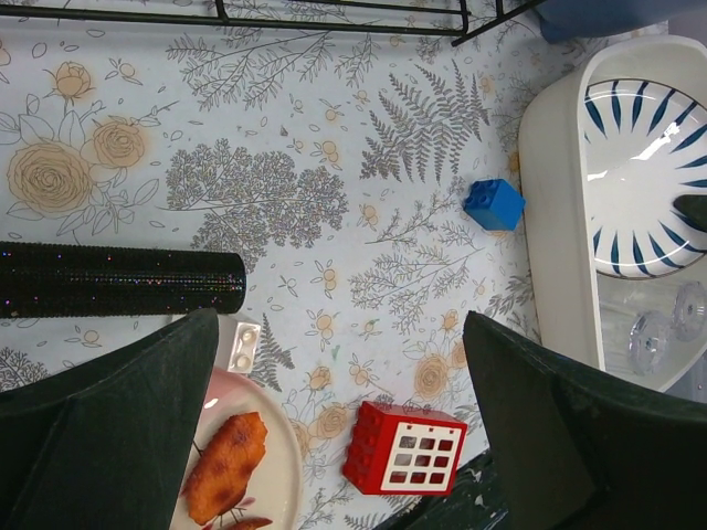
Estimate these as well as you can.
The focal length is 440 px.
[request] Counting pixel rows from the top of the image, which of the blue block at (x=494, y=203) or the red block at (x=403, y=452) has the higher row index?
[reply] the red block
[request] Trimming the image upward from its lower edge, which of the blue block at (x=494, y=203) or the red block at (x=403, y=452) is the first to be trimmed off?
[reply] the red block
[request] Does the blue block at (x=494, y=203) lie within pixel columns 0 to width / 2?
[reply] no
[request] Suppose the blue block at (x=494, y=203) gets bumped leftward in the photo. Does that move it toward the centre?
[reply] yes
